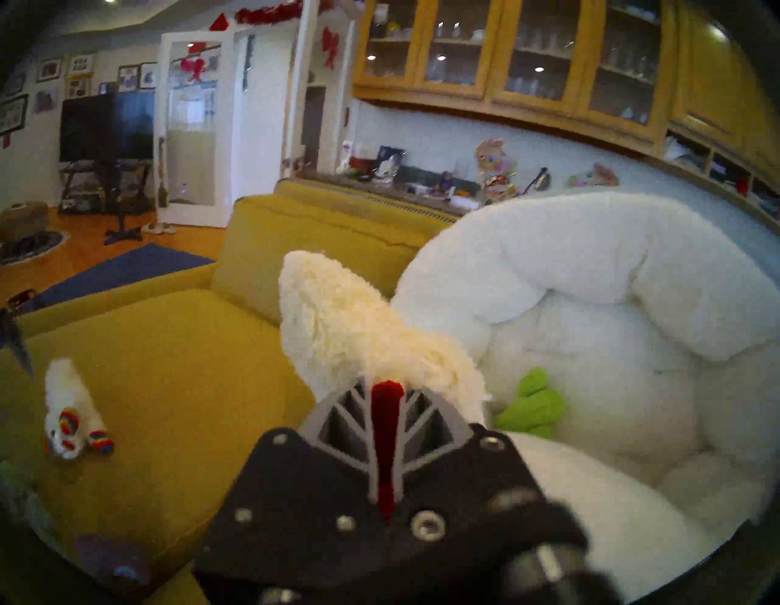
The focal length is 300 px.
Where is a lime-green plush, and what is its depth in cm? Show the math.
Location: (537, 406)
Endpoints: (515, 396), (554, 422)
Size in pixels = sqrt((554 - 515)^2 + (422 - 396)^2) = 47 px
Actual size ≈ 5.5 cm
Depth = focal length * actual size / size in pixels = 300 * 5.5 / 47 = 35.1 cm
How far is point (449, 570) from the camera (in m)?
0.042
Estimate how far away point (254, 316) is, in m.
0.682
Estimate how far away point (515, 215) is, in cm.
30.9
